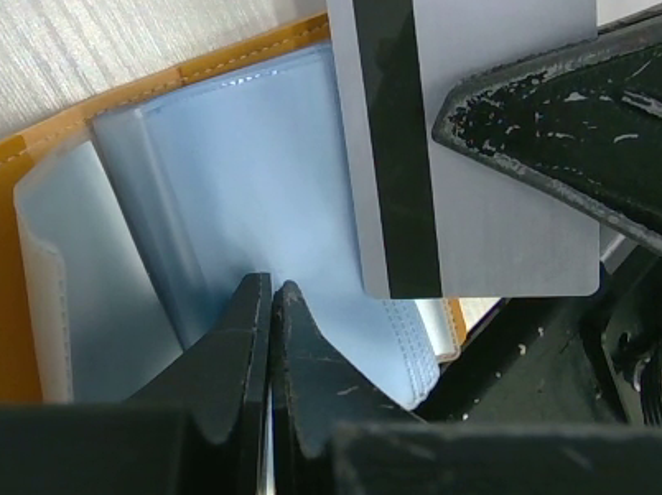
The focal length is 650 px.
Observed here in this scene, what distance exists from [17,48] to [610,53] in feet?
0.371

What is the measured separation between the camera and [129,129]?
120mm

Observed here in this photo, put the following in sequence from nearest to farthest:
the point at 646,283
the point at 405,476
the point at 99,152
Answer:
1. the point at 405,476
2. the point at 99,152
3. the point at 646,283

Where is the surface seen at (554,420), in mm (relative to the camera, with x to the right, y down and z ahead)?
(79, 62, 242)

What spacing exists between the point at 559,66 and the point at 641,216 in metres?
0.034

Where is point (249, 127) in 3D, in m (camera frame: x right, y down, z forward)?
(-0.018, -0.026, 0.139)

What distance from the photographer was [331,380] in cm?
8.9

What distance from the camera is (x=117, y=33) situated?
0.417 ft

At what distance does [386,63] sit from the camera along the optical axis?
0.469 ft

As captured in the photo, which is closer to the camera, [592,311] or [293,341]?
[293,341]

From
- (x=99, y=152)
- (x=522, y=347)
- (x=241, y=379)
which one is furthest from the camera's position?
(x=522, y=347)

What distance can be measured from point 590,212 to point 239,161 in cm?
7.3

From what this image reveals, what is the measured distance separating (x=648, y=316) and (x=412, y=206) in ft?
0.482

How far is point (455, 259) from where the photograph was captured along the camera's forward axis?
15.8 cm

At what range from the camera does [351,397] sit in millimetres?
83

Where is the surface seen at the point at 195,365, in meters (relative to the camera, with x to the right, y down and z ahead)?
(-0.020, 0.017, 0.092)

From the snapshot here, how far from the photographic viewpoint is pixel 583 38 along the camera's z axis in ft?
0.432

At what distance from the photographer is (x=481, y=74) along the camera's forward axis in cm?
13.6

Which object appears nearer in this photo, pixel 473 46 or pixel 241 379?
pixel 241 379

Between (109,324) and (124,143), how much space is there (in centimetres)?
3.5

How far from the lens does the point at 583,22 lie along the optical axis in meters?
0.130

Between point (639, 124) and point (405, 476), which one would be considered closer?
point (405, 476)

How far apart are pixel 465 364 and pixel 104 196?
14.0cm
